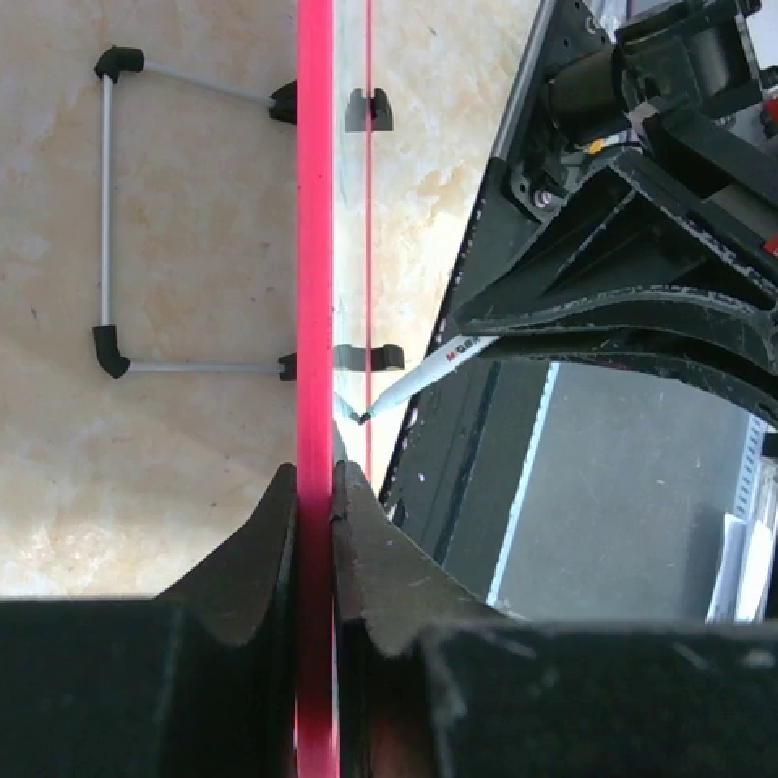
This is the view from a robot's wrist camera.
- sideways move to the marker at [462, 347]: 0.06m to the right
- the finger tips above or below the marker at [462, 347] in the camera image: below
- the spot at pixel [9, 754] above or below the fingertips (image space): below
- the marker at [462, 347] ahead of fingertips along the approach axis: 0.11m
